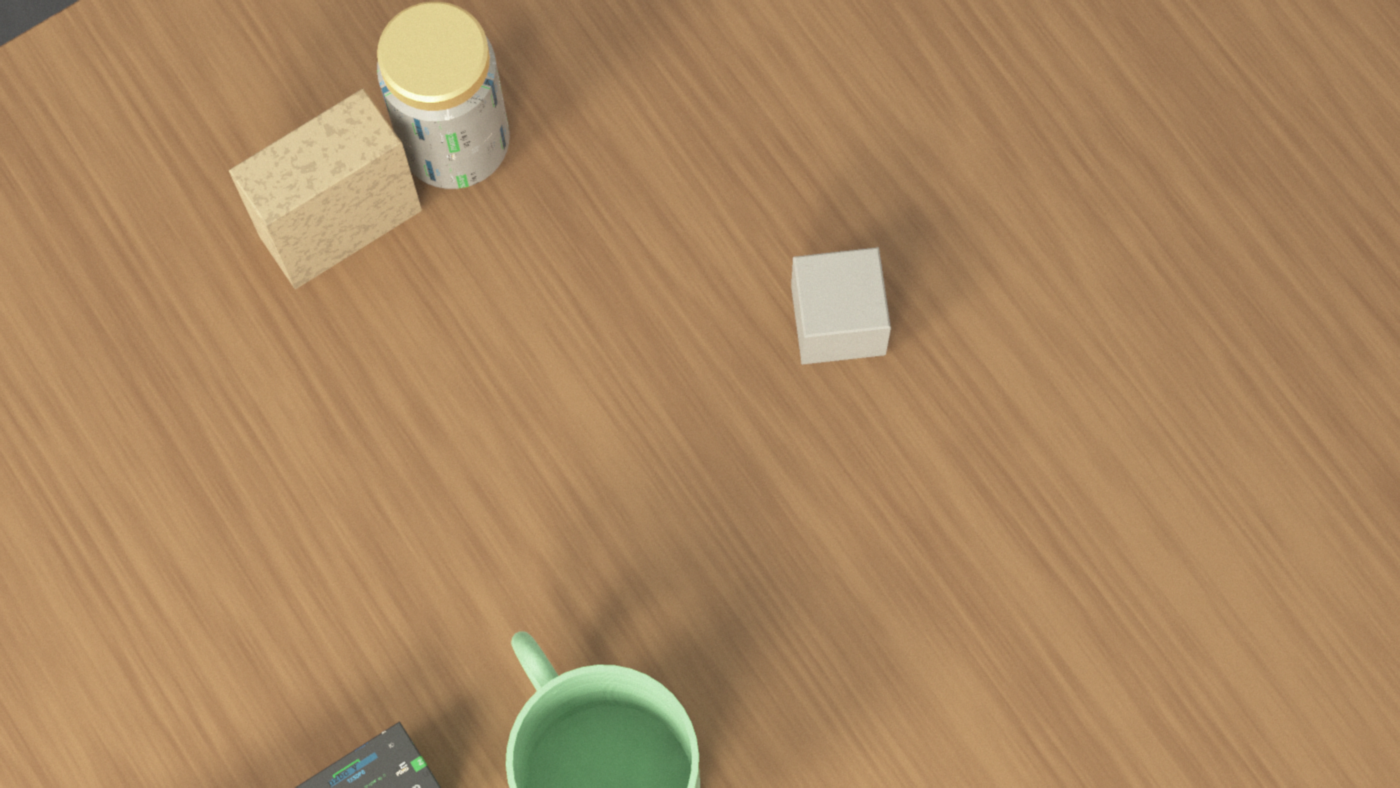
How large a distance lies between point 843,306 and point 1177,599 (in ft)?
0.743

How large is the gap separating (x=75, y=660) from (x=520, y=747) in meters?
0.246

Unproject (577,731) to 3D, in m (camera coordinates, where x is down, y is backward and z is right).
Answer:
(0.169, -1.283, -0.061)

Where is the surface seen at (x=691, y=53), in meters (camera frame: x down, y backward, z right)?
(-0.187, -1.402, -0.005)

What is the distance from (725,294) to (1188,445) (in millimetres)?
255

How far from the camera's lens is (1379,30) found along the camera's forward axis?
1403 mm

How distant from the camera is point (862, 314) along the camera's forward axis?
130.7 centimetres

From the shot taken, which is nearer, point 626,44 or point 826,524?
point 826,524

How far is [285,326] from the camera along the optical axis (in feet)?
4.446

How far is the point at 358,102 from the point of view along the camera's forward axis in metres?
1.294

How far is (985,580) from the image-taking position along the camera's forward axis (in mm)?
1309

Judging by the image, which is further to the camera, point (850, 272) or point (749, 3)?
point (749, 3)

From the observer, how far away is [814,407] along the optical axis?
52.70 inches

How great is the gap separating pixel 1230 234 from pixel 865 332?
8.43 inches

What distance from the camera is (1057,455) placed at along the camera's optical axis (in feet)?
4.361

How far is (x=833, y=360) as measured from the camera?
4.412 ft
